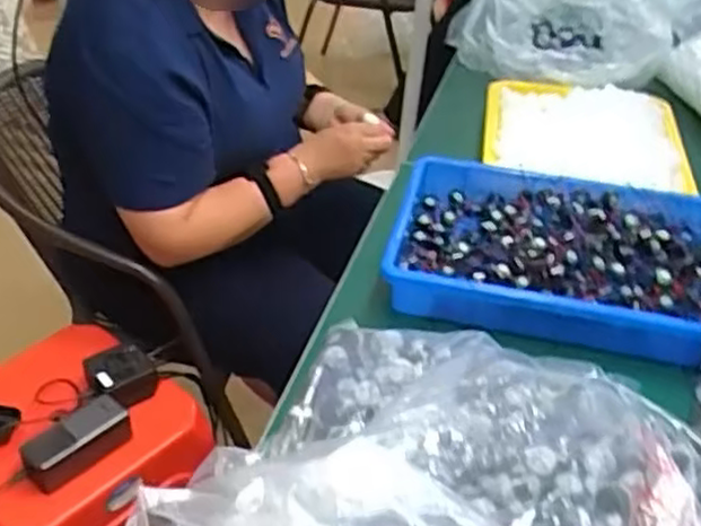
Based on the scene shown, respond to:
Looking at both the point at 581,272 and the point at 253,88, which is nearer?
the point at 581,272

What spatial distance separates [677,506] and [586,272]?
0.331 metres

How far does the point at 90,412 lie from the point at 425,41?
209.3 cm

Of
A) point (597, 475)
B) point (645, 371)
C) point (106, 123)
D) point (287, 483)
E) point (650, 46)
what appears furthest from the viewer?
point (650, 46)

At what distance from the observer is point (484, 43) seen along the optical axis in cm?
143.9

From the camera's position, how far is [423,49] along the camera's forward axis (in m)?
2.812

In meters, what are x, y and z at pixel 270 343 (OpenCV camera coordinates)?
(-0.122, 0.123, 1.230)

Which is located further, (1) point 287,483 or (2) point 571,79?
(2) point 571,79

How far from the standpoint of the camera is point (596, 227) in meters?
0.899

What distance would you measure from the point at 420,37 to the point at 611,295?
216.1 cm

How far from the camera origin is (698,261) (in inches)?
33.80

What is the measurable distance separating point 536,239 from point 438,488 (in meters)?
0.450

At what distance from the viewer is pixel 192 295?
1.180 metres

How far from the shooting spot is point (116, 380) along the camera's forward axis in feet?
3.570

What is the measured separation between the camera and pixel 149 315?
1.230m

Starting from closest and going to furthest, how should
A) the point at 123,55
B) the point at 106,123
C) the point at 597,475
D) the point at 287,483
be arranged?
the point at 287,483 → the point at 597,475 → the point at 123,55 → the point at 106,123

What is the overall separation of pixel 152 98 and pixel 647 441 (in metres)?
0.724

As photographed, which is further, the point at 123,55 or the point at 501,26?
the point at 501,26

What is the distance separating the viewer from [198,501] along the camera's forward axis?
0.479 m

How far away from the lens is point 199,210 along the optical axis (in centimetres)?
109.0

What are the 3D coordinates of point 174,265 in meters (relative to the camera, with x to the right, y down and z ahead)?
(-0.256, 0.004, 1.169)

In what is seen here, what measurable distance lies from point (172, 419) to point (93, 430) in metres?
0.123

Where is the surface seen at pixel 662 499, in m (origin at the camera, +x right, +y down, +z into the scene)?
(0.203, 0.154, 0.537)
